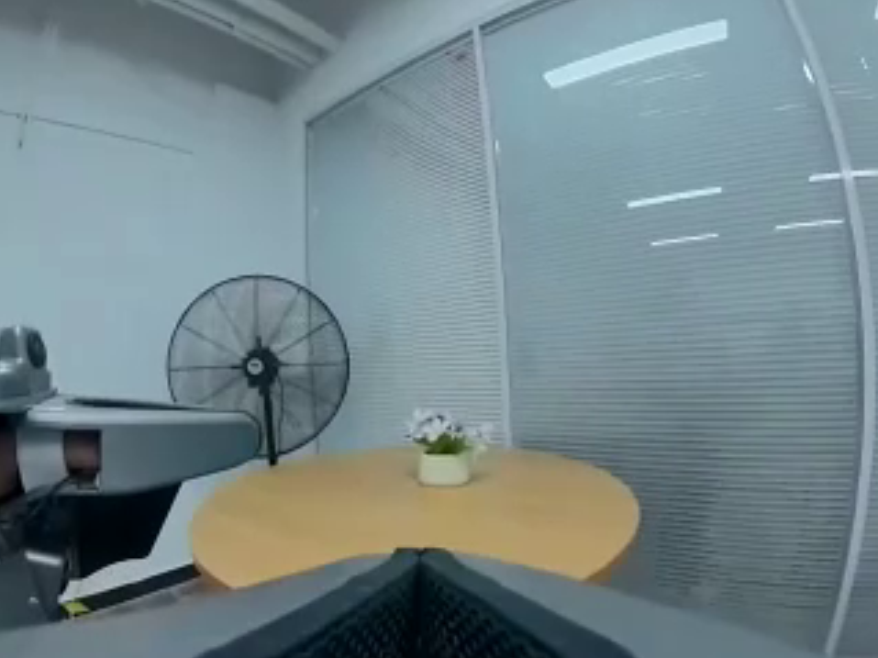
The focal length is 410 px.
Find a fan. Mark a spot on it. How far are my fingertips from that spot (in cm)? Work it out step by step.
Where the fingertips would meet: pixel (393, 541), depth ~ 10.7 cm
Fan: pixel (257, 345), depth ~ 172.2 cm
Ahead = object depth - fingertip depth = 172.2 - 10.7 = 161.5 cm
Right of the fingertips ~ -69.5 cm
Down from the fingertips ~ -5.8 cm
Distance = sqrt(ahead**2 + right**2 + down**2) = sqrt(161.5**2 + (-69.5)**2 + (-5.8)**2) = 175.9 cm
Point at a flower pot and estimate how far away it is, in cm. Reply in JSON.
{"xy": [433, 469], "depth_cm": 98.4}
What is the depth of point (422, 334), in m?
1.66
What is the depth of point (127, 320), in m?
1.59
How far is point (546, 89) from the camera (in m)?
1.31
